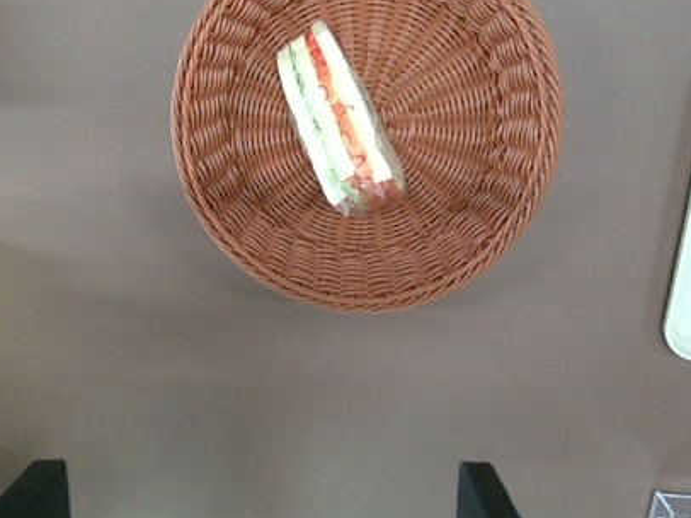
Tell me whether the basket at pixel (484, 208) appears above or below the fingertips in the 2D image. The basket at pixel (484, 208) appears above the fingertips in the 2D image.
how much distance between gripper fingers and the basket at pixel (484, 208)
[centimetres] That's about 41.3 centimeters.
